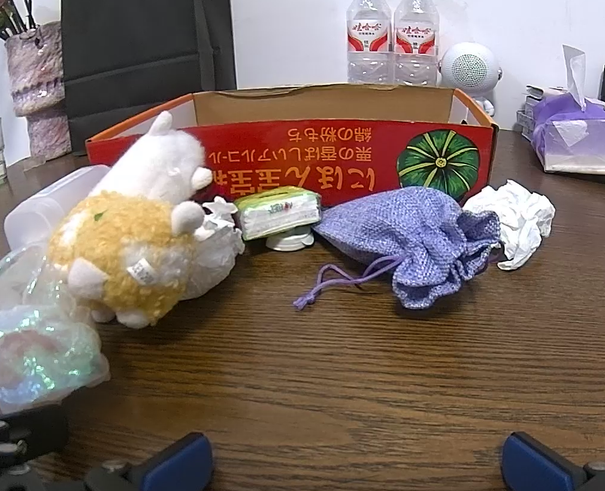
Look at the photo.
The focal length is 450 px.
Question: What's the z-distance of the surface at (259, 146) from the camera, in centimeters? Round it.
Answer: It's roughly 32 centimeters from the lens.

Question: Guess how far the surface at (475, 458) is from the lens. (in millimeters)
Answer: It's 136 millimeters away.

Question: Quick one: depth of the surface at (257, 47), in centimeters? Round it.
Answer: Looks like 65 centimeters.

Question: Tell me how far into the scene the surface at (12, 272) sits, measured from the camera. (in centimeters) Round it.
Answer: Its depth is about 16 centimeters.

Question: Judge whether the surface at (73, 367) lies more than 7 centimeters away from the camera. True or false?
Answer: true

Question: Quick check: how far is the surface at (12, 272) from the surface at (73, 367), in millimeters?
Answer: Around 50 millimeters, point to point.

